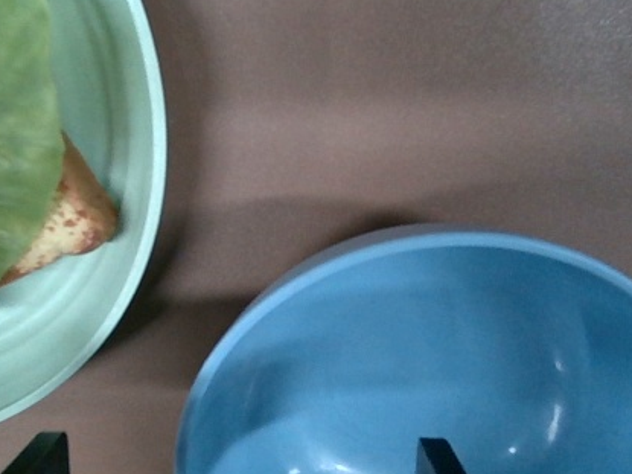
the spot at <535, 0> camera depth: 0.167 meters
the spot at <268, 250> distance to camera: 0.186 meters
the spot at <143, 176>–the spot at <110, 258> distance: 0.029 meters
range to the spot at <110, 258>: 0.172 meters
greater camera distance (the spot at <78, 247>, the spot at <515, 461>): the spot at <515, 461>
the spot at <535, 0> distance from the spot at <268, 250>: 0.104 meters
